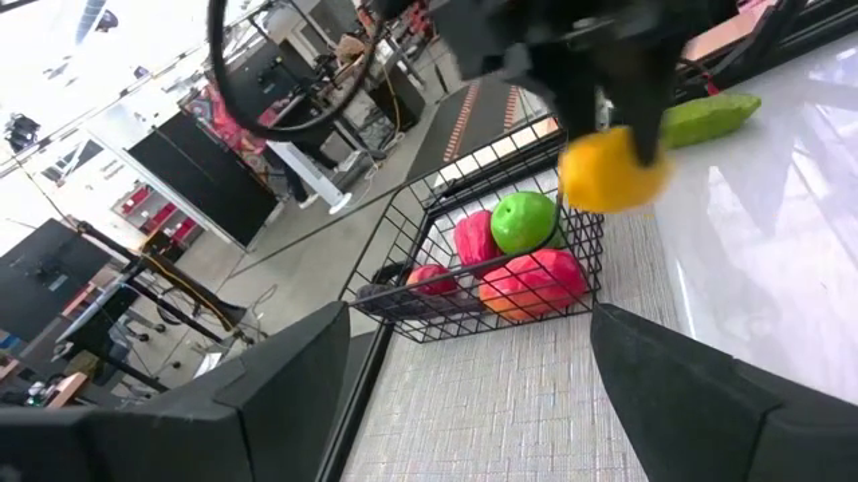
To spot the yellow lemon near the end of an edge-to-edge sweep of the photo, should the sweep begin at the left or right edge?
left
Would a small pan to the right move the yellow lemon closer to the edge of the picture?
no
Quick one, camera's view: which side of the green apple is closer to the gripper, right or left?
left
